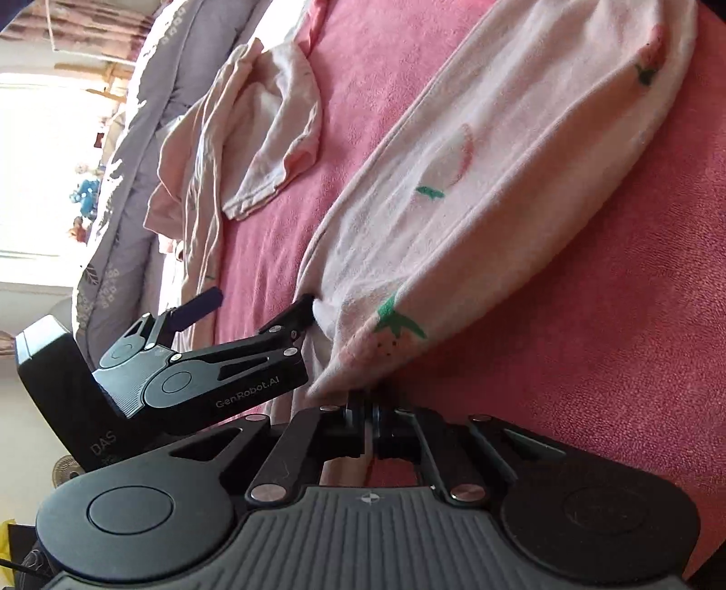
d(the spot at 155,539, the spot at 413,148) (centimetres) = 17.2
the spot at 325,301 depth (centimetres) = 18.9
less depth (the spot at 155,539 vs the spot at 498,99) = spot at 155,539
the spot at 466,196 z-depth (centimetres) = 12.4
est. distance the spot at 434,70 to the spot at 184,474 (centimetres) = 20.8
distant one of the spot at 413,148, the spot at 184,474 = spot at 413,148
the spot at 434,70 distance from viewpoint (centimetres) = 15.1
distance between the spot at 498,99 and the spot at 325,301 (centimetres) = 13.7
